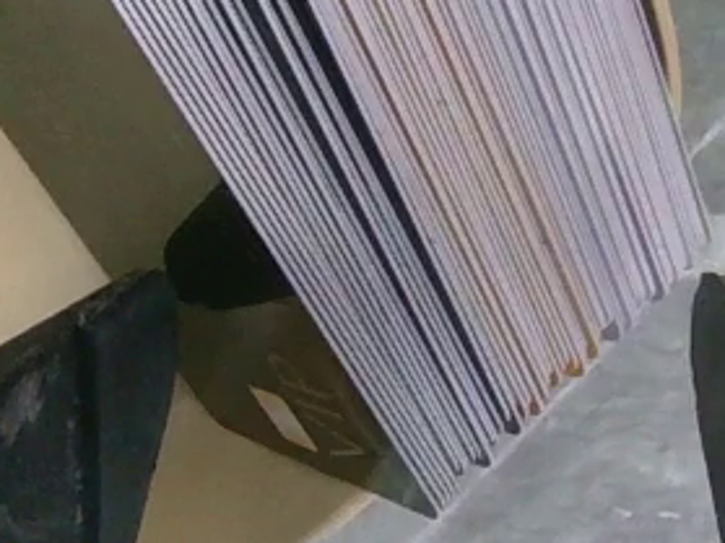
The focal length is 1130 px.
From pixel <648, 84>, how far is pixel <588, 458>?
A: 5.1in
B: 1.8in
C: 3.0in
A
Would pixel <367, 50> be farther from the viewpoint than pixel <648, 84>?
A: No
B: Yes
A
Please tell me the depth of pixel <585, 346> as seen from the camera.
A: 4.3in
B: 6.1in
C: 3.1in
B
Say the depth of pixel <588, 458>.
A: 10.0in
B: 6.3in
A
